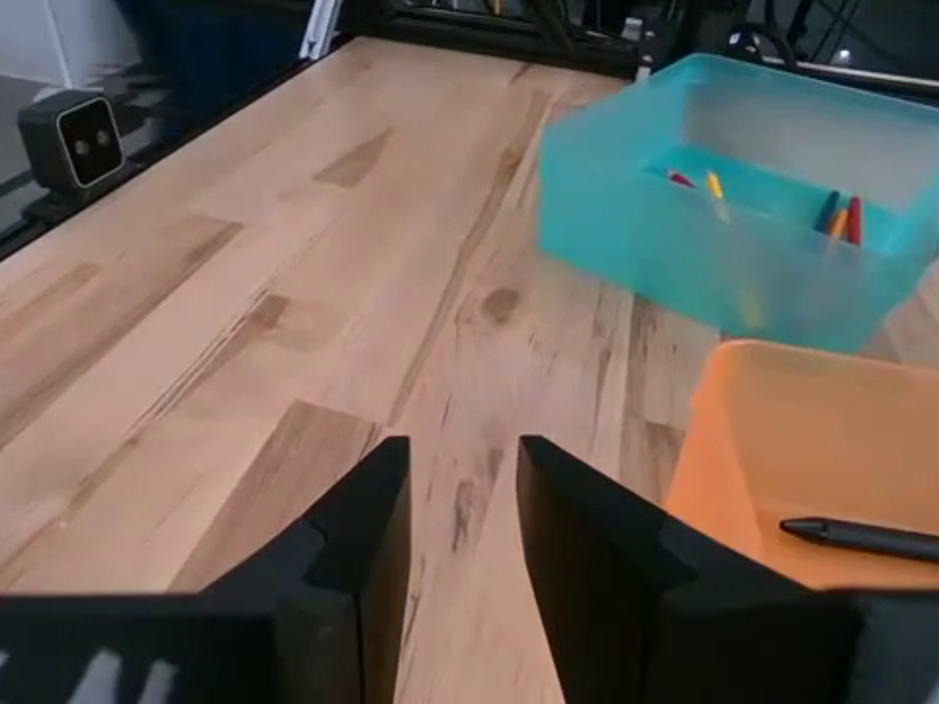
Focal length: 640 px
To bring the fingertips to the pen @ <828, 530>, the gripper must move 13.4 cm to the right, 8.0 cm down and 8.8 cm forward.
